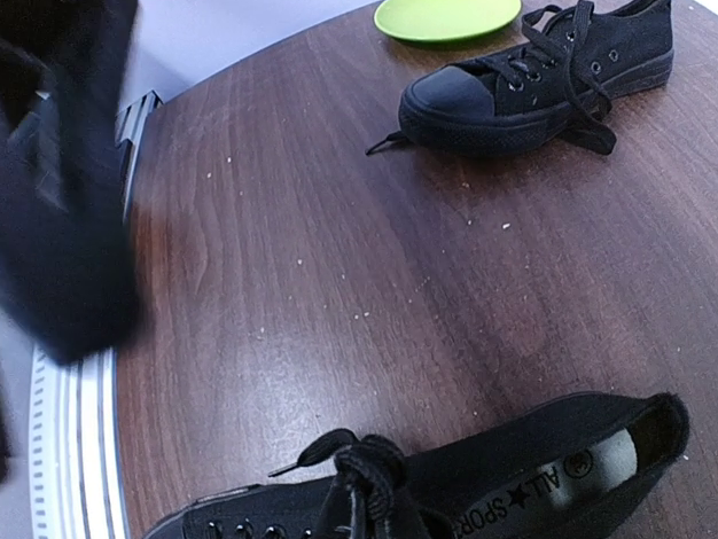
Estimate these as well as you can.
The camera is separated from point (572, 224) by 199 mm.
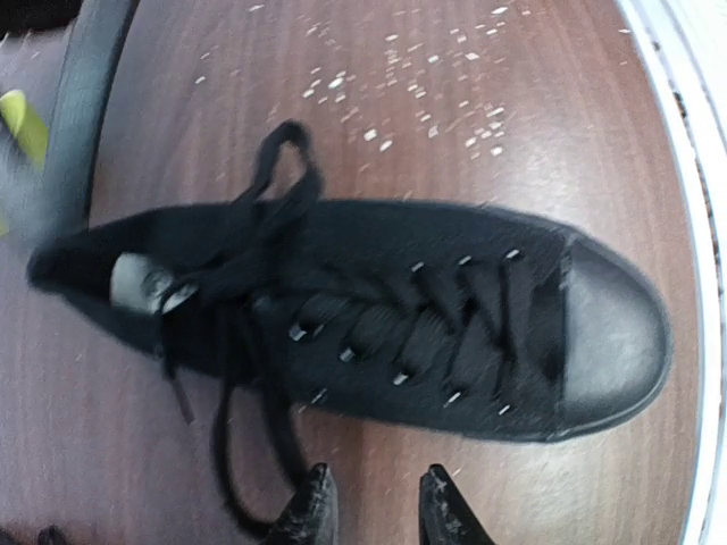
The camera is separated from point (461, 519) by 65 mm.
